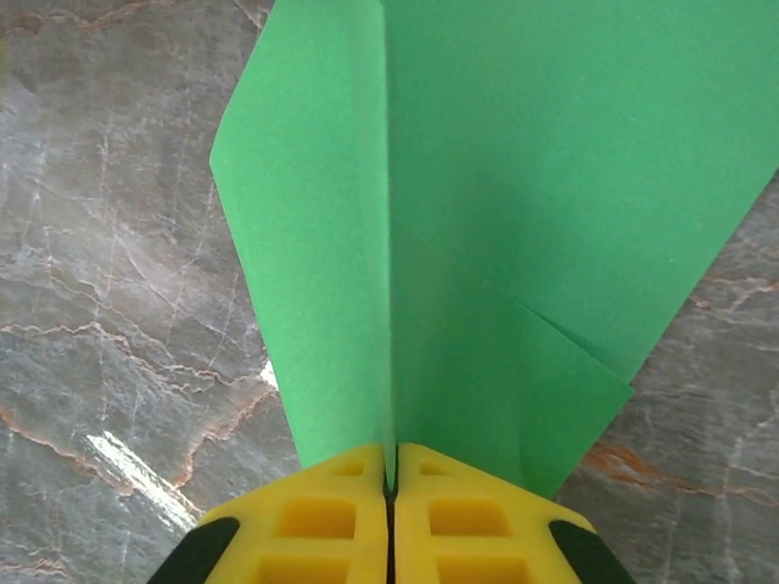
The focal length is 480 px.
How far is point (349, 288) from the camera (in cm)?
9.5
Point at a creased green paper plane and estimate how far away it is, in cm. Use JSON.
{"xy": [480, 195], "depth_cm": 8.4}
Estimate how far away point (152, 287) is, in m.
0.11
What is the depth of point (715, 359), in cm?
7.7
